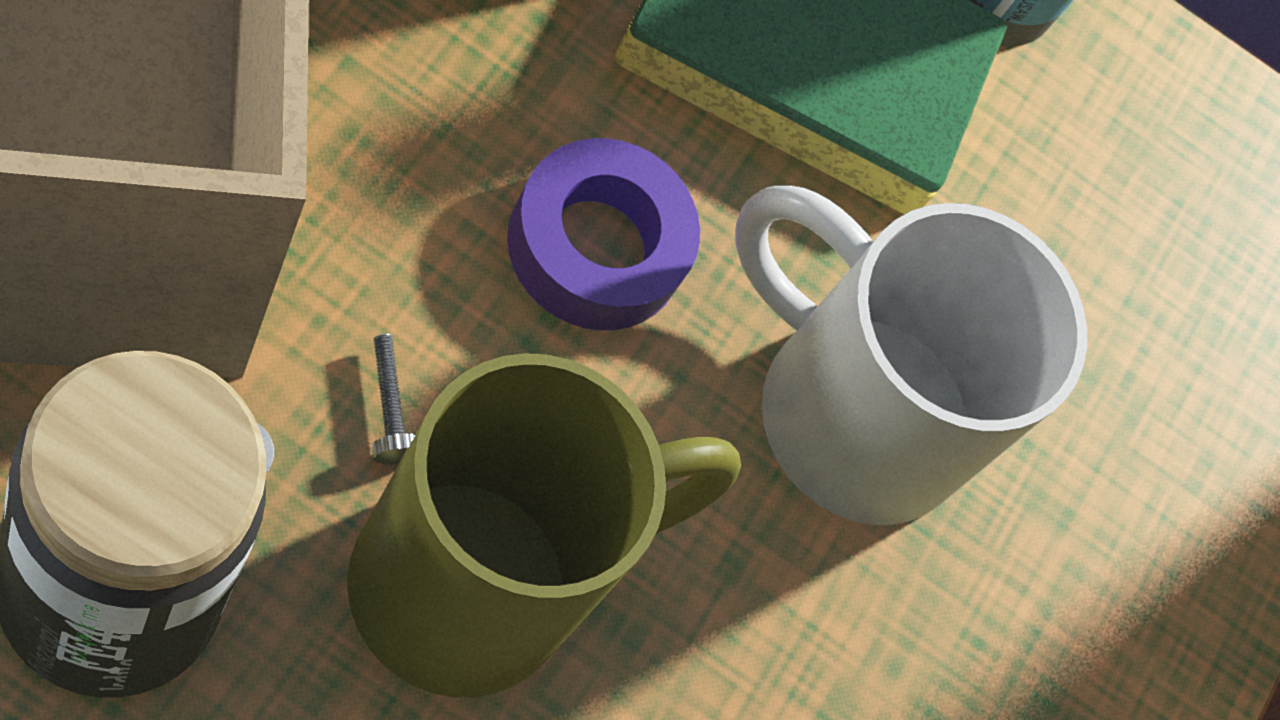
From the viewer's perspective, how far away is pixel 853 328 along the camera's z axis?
2.202 feet

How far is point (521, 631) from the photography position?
2.032 ft

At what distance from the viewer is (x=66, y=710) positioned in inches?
25.45

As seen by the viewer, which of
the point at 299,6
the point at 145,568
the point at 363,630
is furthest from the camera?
the point at 363,630

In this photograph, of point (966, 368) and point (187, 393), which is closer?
point (187, 393)

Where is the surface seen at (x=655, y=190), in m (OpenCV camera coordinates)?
(0.005, -0.053, 0.739)

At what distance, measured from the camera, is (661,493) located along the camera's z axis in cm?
61.2

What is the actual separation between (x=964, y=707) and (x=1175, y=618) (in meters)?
0.082

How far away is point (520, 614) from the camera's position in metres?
0.605

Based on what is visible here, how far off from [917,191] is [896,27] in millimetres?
57

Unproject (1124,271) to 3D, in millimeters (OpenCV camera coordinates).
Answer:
(163, -30, 801)

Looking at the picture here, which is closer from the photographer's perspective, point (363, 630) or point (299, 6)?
point (299, 6)

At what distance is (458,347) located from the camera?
0.721 meters

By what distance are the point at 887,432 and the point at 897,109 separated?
0.136 m

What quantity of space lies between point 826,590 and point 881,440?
0.204 ft

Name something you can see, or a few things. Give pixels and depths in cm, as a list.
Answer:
- jar (128, 522): 55.7 cm
- bolt (390, 405): 69.7 cm

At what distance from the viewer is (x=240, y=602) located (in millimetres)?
672

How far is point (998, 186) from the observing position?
80.0 cm
